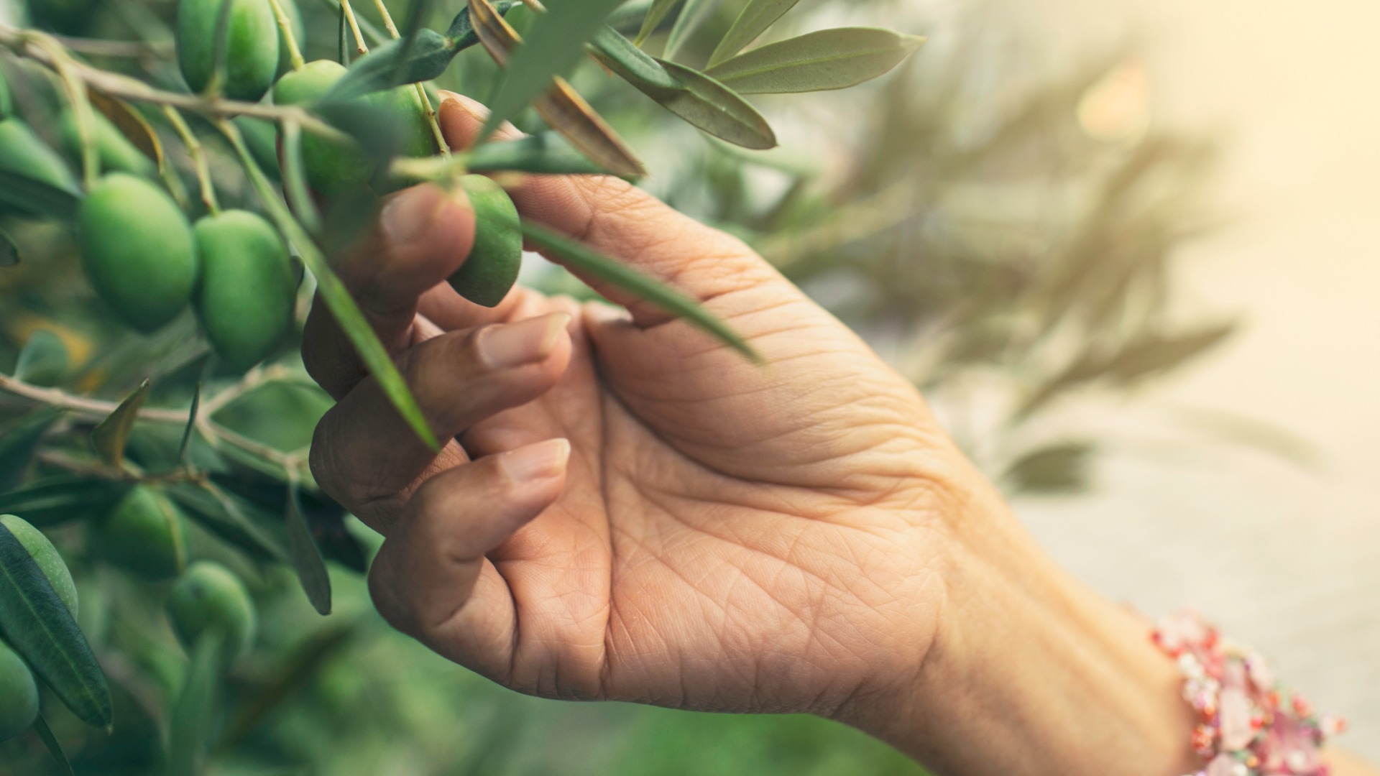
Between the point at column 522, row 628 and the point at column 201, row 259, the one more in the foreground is the point at column 201, row 259.
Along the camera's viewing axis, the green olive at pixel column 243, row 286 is 18.5 centimetres out.
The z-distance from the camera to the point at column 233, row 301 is 18.4 centimetres.
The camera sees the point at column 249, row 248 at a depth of 18.6 centimetres.
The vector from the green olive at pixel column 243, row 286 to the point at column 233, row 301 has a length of 0.3 centimetres.
